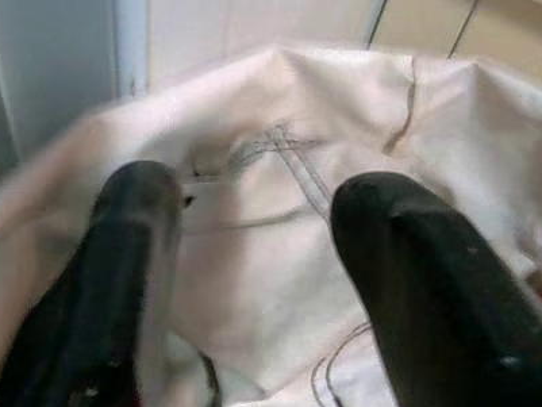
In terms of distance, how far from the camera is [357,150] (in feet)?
0.818

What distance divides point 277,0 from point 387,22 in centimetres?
10.9

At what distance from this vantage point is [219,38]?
0.239 m

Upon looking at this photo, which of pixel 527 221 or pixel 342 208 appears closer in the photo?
pixel 342 208

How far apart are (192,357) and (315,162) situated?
9.7 centimetres

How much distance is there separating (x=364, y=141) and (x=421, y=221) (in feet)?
0.592

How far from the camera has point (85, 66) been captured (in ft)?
0.790

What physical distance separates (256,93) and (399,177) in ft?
0.491

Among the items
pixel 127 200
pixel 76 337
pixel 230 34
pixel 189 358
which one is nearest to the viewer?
pixel 76 337

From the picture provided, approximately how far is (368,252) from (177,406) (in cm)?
10.7

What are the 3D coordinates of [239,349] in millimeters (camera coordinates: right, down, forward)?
(-10, 45, 172)

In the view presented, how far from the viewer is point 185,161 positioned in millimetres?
228

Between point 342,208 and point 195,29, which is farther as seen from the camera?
point 195,29

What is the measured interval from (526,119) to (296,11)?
11.7 cm

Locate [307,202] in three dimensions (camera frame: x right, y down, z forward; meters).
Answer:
(0.013, -0.001, 0.210)

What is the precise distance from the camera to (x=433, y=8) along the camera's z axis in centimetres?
31.2

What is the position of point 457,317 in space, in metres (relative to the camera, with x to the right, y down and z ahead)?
(0.021, 0.013, 0.066)

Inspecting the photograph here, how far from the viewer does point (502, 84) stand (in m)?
0.246

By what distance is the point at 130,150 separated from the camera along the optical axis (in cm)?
21.1

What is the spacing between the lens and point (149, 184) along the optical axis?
0.092 metres

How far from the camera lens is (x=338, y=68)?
0.791ft

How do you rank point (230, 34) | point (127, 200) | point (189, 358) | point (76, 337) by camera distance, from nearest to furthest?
point (76, 337) < point (127, 200) < point (189, 358) < point (230, 34)
